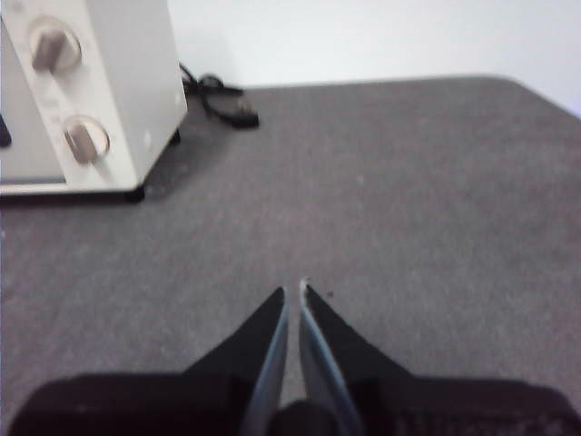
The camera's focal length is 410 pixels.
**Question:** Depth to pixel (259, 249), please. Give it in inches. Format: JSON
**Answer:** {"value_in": 13.4}

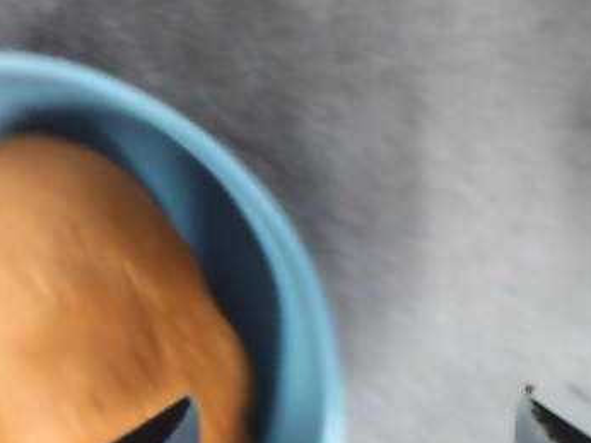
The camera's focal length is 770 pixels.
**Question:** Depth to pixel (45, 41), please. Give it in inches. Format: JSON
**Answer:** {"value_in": 7.9}

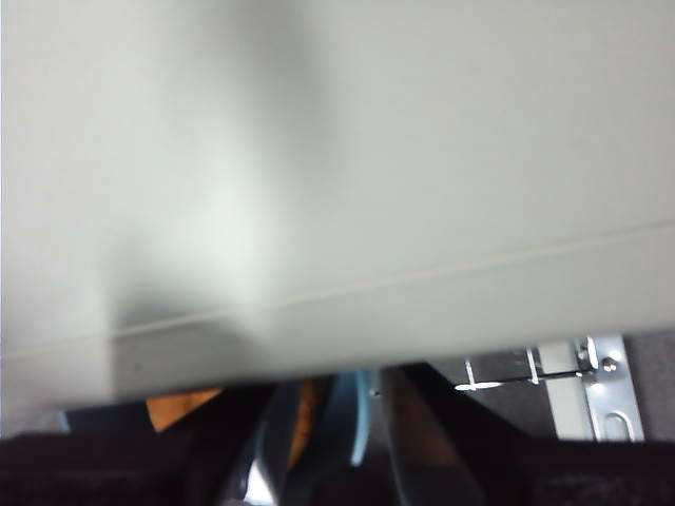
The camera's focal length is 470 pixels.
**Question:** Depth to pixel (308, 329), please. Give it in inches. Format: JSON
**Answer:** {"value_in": 2.7}

